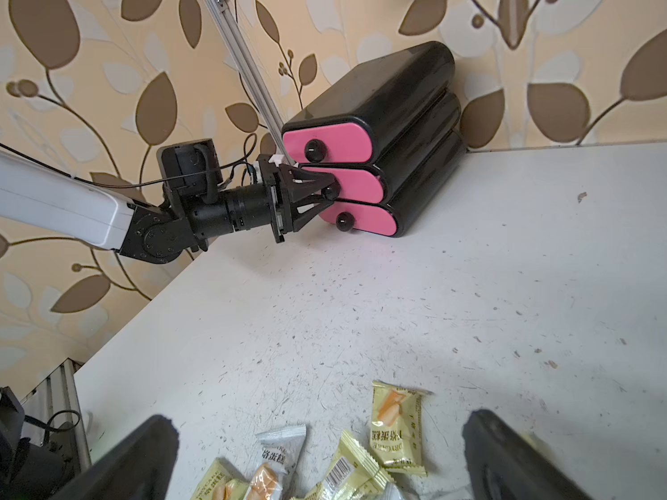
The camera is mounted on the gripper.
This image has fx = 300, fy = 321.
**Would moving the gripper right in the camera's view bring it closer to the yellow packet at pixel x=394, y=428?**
yes

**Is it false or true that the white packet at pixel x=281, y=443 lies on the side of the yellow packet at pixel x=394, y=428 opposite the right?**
true

